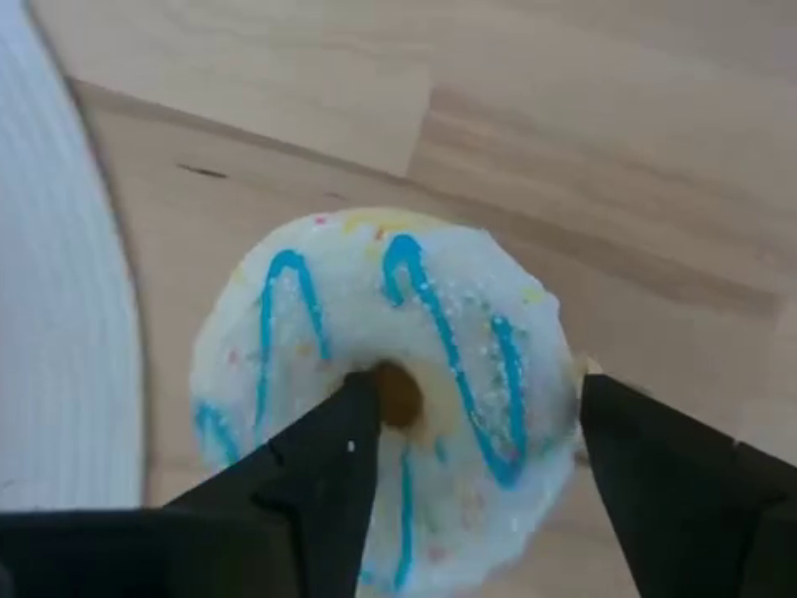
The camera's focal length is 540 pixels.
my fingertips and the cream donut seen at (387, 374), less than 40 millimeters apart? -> Yes.
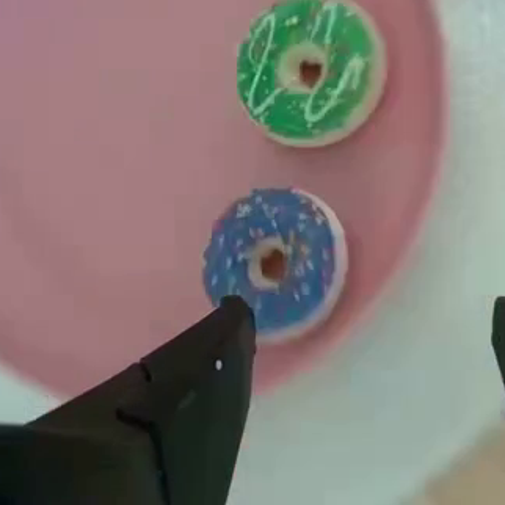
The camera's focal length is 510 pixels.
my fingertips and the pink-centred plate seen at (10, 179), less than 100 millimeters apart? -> No.
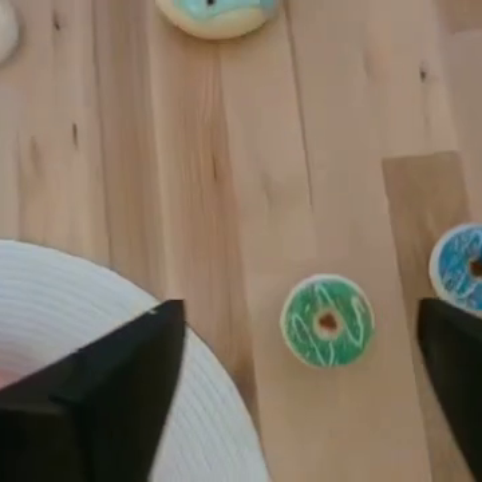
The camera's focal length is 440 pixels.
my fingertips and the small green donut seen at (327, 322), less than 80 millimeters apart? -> No.
